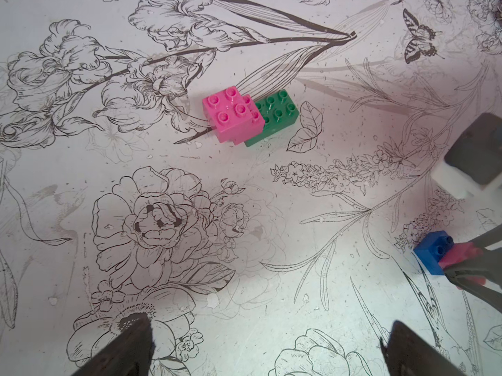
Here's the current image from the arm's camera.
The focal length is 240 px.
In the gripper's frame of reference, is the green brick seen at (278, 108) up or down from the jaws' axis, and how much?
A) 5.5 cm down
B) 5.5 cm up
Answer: B)
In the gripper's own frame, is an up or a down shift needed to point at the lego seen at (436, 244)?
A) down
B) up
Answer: A)
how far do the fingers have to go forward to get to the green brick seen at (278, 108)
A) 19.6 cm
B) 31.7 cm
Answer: A)
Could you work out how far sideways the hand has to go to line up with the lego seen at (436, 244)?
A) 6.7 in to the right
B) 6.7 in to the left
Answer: A)
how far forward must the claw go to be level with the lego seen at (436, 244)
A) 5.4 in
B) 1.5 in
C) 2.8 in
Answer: A)
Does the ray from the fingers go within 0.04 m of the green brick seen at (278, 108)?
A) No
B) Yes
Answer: A)
